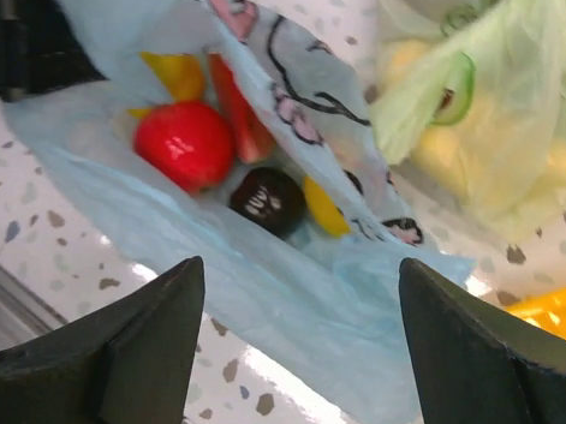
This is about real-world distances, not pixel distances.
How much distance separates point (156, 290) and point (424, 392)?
0.231 feet

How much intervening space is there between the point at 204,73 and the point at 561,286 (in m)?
0.34

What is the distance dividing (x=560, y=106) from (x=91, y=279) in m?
0.40

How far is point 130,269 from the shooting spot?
0.43m

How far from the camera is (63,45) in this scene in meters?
0.30

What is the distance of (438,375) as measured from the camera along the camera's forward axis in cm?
10.4

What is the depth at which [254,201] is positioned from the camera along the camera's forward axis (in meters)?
0.37

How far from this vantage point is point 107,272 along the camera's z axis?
43.3 cm

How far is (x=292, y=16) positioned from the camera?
0.45 meters

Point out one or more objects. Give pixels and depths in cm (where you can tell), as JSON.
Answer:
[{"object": "plastic bag", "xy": [308, 315]}, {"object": "fruit", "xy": [184, 144], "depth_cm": 36.2}]

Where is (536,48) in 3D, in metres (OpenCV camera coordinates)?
(0.161, -0.104, 0.291)

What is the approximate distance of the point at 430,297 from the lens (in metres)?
0.11

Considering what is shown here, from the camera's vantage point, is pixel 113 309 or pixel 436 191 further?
pixel 436 191

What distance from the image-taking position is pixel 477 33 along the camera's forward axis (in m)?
0.31

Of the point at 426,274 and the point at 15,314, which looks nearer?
the point at 426,274

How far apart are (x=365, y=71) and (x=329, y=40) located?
0.150ft

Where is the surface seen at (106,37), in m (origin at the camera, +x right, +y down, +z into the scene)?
(-0.108, -0.107, 0.292)
